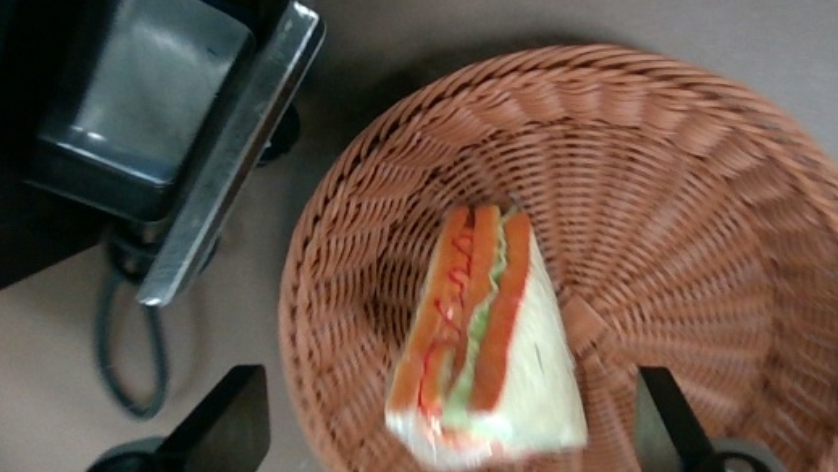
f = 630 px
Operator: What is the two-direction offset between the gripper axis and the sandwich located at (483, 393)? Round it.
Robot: 0.01 meters to the right and 0.04 meters down, then it's aligned.
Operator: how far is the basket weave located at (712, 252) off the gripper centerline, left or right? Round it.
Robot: Close to 0.12 meters to the right.
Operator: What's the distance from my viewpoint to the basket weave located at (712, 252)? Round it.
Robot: Maybe 0.32 meters.
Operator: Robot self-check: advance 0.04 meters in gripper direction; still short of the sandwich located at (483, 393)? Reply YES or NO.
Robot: YES
